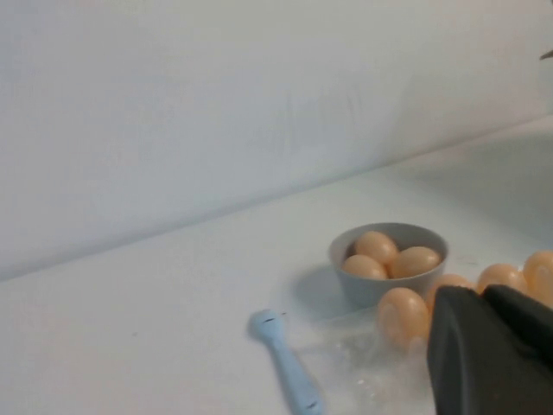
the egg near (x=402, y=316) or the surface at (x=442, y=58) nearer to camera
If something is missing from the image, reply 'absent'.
egg near (x=402, y=316)
